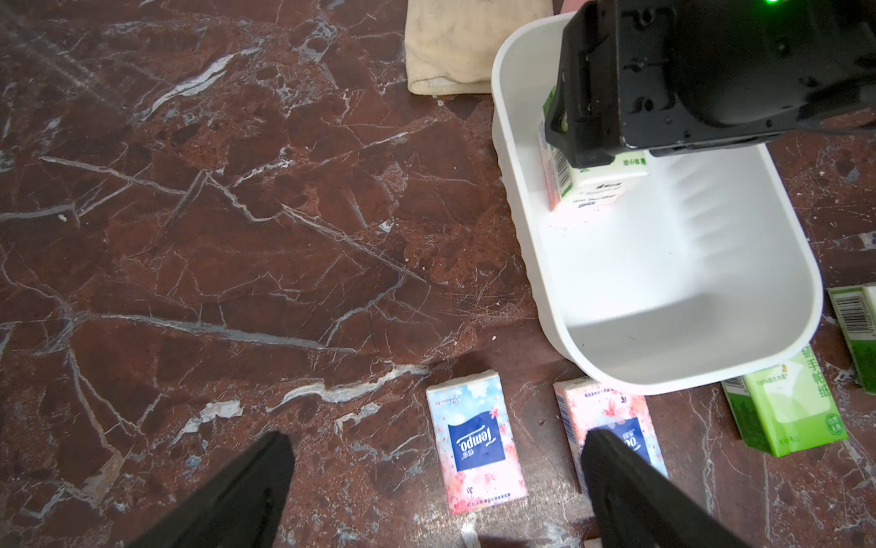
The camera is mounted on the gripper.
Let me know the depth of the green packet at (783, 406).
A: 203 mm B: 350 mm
A
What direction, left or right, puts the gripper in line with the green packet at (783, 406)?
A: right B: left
A
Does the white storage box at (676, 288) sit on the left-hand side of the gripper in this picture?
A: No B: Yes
A
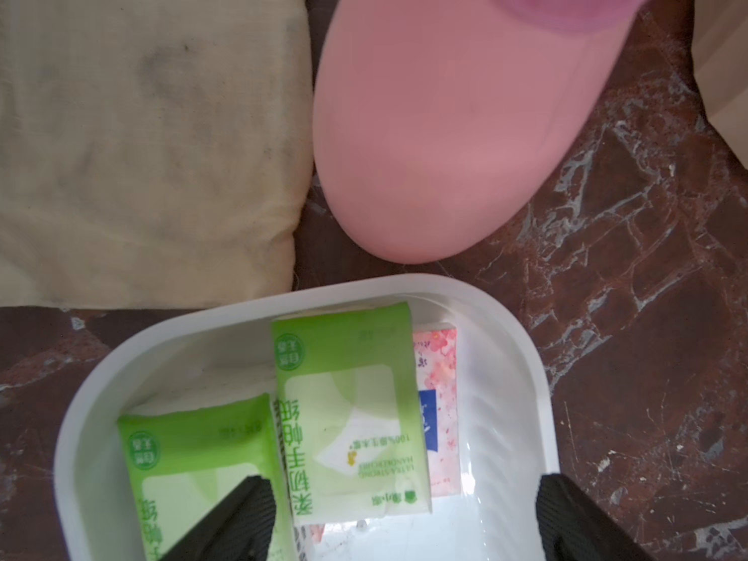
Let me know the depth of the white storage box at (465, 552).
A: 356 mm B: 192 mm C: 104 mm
B
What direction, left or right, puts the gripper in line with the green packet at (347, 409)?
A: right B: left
B
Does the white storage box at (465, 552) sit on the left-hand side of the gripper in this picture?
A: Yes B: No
B
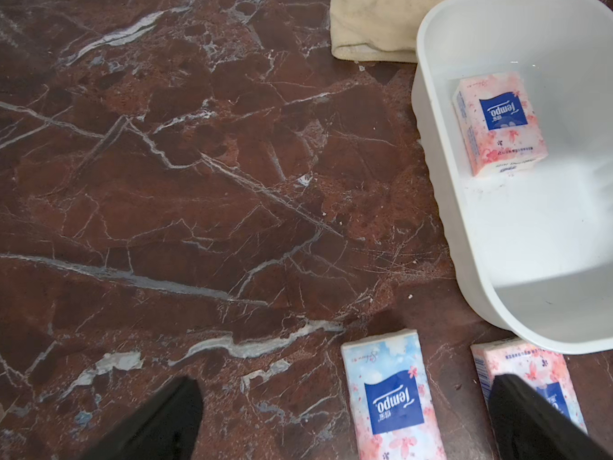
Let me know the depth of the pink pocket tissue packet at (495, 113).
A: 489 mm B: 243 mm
B
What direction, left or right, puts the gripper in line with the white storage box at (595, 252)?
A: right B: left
A
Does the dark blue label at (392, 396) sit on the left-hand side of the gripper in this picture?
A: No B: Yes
A
